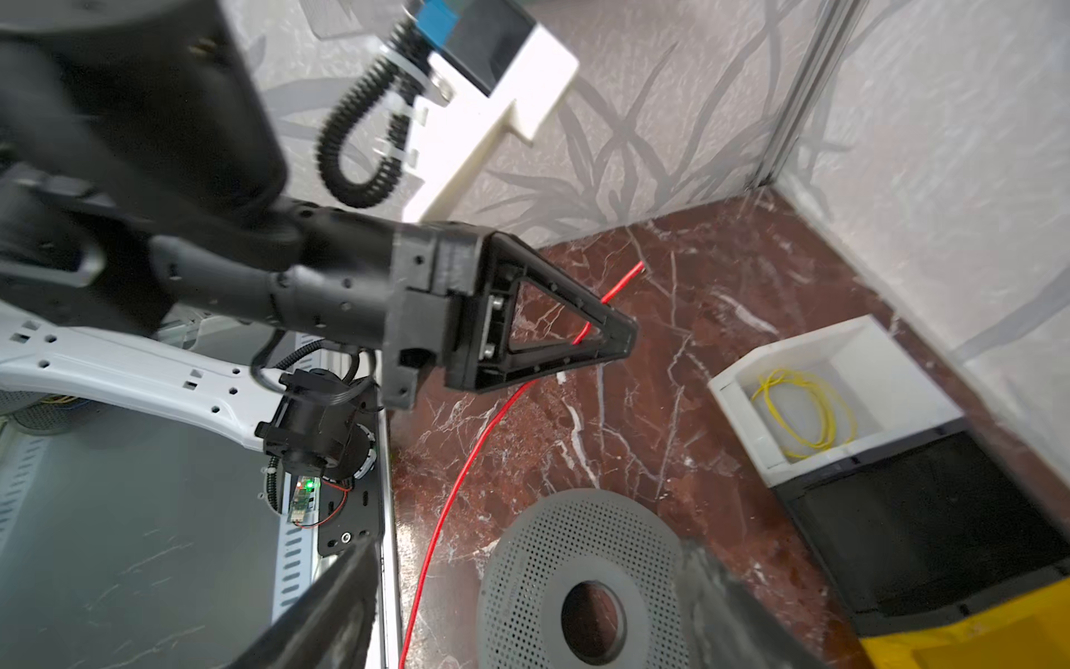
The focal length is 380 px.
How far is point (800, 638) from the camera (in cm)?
34.8
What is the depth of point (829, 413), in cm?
44.5
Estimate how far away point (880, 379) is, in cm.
42.5
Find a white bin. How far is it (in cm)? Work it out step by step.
Location: (897, 402)
Endpoints: (810, 332), (855, 455)
Size in the image = √((855 - 810)² + (455 - 332)²) = 131 px
Physical size ≈ 12.8 cm
Distance = focal length × physical size / size in the image = 380 × 12.8 / 131 = 37.1 cm
